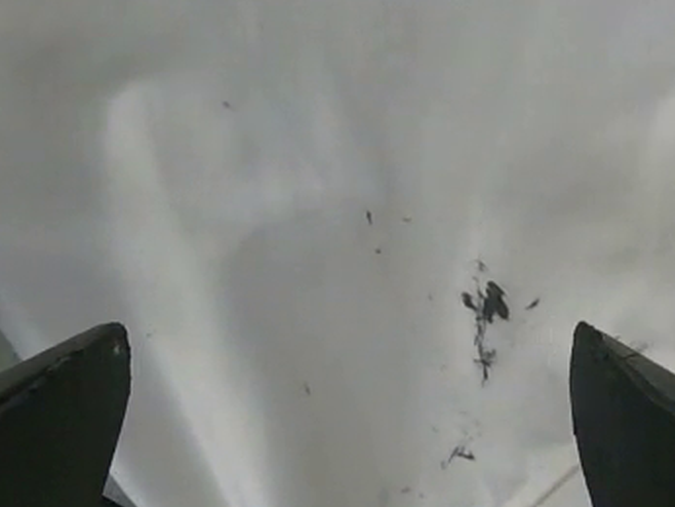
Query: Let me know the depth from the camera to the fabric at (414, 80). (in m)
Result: approx. 0.232 metres
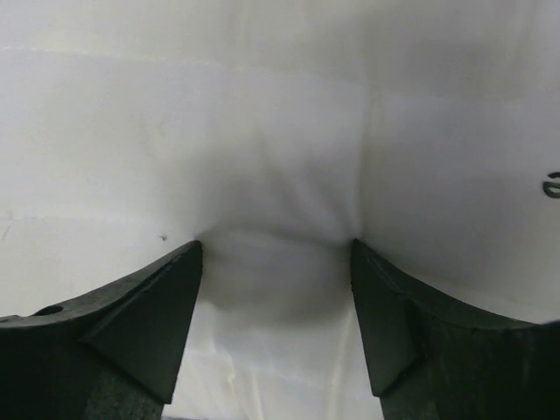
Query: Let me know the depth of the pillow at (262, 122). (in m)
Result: approx. 0.123 metres
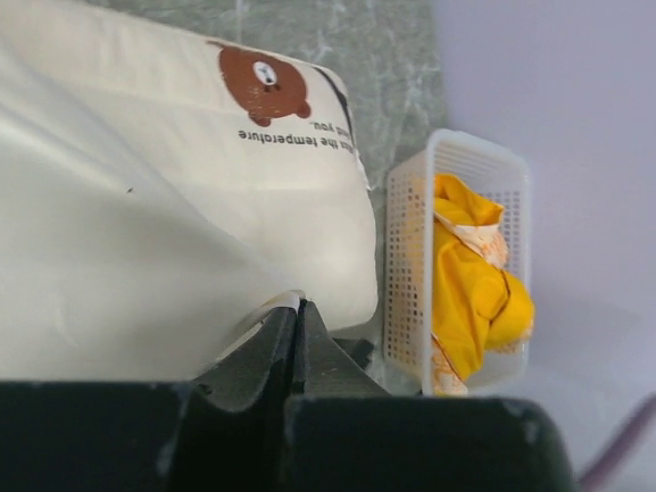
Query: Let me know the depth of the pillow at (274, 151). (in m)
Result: approx. 0.391 metres
